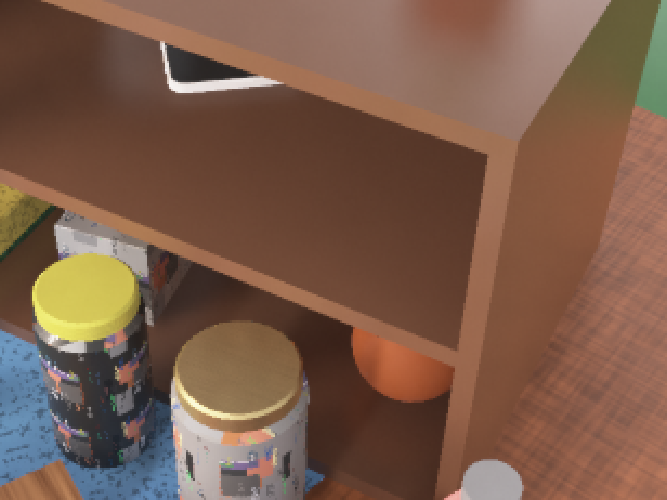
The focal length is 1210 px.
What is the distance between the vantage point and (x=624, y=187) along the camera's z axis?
98.9cm

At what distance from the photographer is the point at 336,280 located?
2.215 feet

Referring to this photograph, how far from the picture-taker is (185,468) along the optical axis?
688mm

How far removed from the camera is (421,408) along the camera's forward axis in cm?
80.0

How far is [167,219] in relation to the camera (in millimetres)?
706

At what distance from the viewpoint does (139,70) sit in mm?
810

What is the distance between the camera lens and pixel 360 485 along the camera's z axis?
76.2 cm

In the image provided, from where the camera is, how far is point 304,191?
728 millimetres

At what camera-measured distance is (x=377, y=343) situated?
0.762 meters
